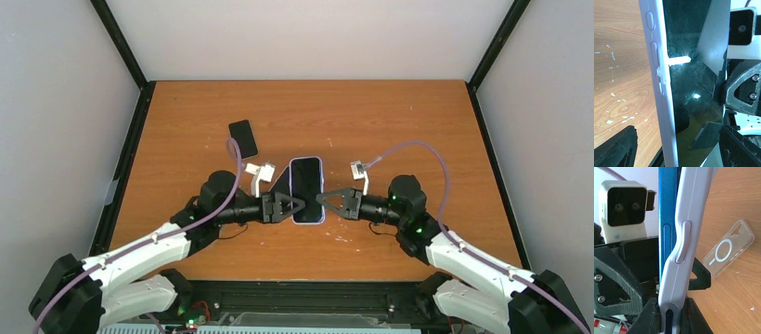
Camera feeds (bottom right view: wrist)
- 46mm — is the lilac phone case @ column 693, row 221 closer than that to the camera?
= No.
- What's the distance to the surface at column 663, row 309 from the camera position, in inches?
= 3.1
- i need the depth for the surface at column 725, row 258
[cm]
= 40.3
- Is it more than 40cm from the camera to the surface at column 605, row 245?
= No.
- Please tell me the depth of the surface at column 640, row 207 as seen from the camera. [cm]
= 18.6
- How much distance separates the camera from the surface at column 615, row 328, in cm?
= 79.6
